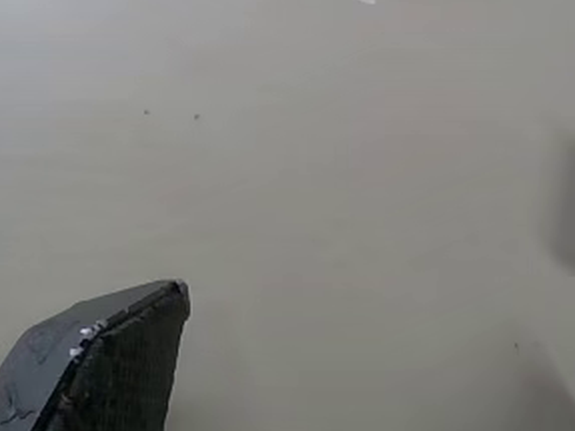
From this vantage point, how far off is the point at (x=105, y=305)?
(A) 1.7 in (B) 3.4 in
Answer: (B)
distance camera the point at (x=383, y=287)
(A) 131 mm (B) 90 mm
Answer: (A)
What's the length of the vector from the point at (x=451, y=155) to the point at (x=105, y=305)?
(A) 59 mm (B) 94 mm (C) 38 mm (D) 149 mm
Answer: (B)
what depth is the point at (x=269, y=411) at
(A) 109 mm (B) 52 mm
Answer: (A)
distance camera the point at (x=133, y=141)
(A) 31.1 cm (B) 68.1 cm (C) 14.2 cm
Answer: (C)
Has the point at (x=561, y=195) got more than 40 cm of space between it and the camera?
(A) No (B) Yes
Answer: (A)
